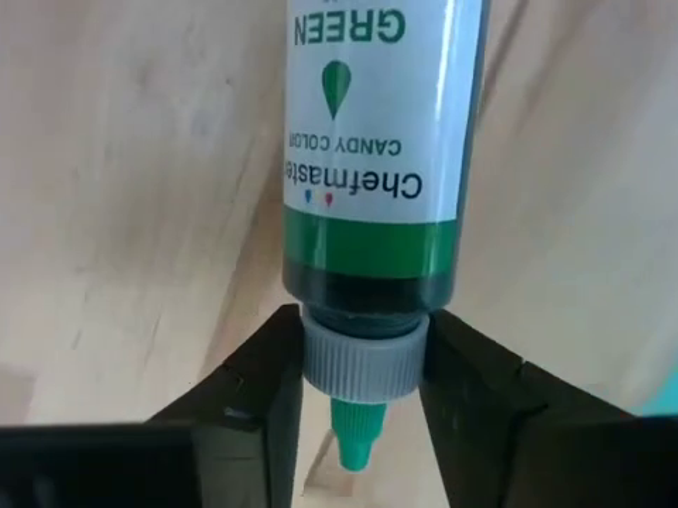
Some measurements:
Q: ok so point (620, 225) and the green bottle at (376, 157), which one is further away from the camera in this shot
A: point (620, 225)
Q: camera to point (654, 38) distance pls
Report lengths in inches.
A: 4.7 in
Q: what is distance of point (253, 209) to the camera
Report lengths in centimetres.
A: 12.1 cm
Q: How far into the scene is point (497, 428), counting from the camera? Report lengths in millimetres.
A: 70 mm
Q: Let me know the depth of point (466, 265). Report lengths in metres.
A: 0.134 m
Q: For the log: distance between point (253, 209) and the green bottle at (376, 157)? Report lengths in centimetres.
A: 5.4 cm
